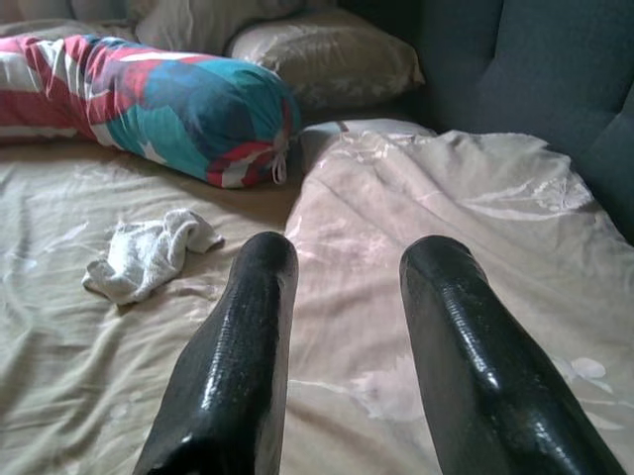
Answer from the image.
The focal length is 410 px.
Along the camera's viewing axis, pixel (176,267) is 526 mm out.
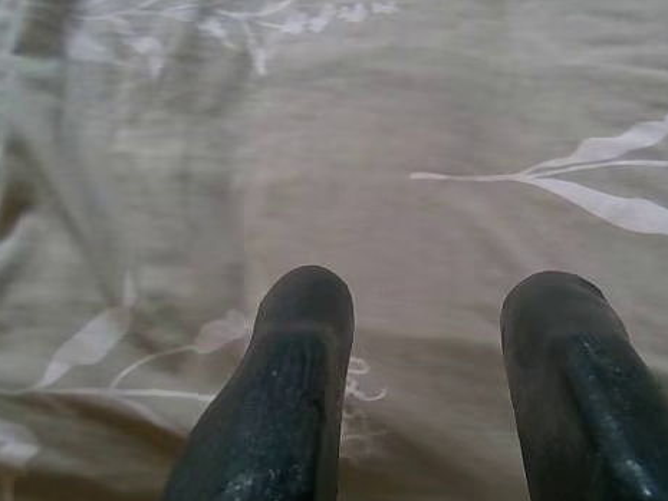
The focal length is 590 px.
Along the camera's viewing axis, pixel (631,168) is 249 mm out.
